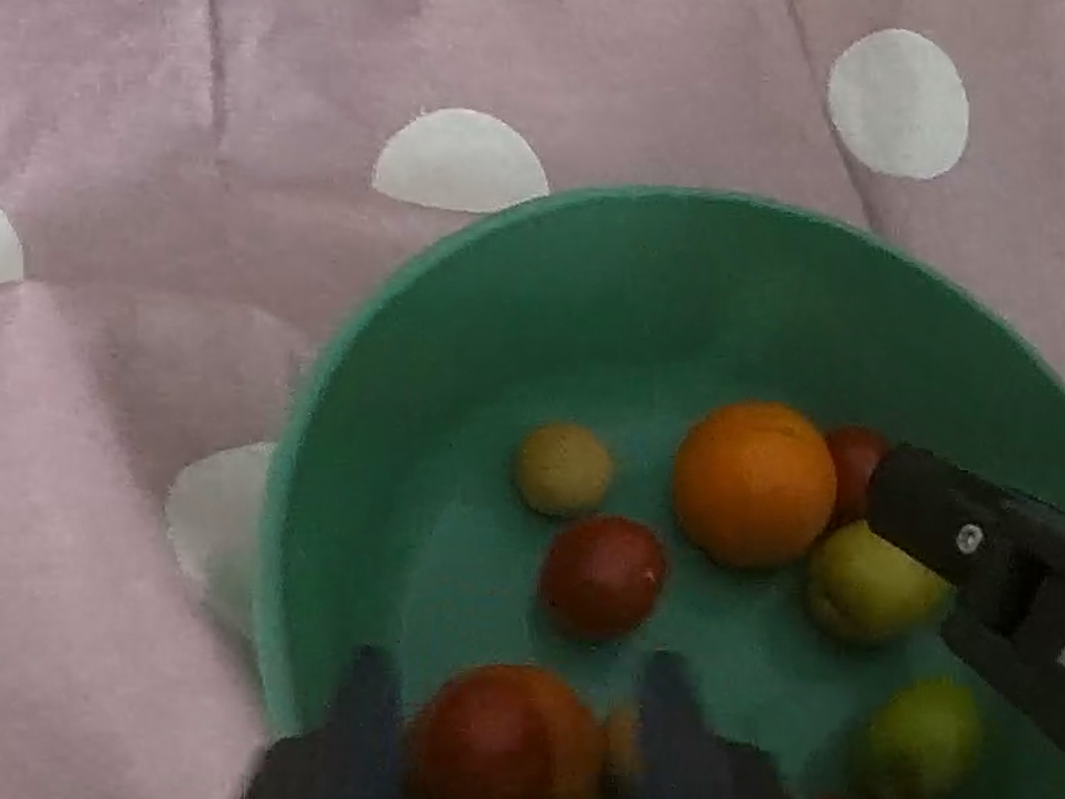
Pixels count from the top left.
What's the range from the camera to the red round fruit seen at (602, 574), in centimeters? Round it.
It's about 19 centimeters away.
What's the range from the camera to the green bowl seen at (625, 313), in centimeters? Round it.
I'd say 22 centimeters.
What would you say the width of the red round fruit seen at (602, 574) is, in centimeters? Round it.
Probably around 3 centimeters.
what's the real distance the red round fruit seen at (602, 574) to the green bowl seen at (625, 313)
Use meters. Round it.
Somewhere around 0.07 meters.
